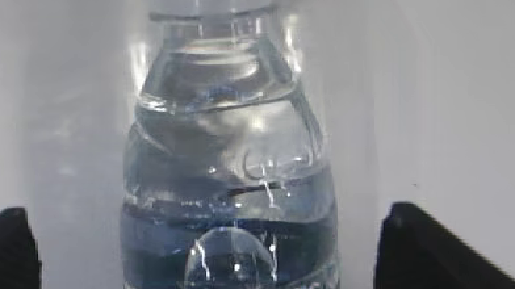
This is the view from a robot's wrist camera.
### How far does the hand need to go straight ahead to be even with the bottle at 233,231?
Projected onto the approach axis, the distance from the fingertips to the bottle at 233,231 comes to 1.0 in.

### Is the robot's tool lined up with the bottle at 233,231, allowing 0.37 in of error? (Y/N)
N

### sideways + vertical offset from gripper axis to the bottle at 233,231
The alignment correction needed for the bottle at 233,231 in the gripper's frame is 0.3 in right and 0.9 in down.

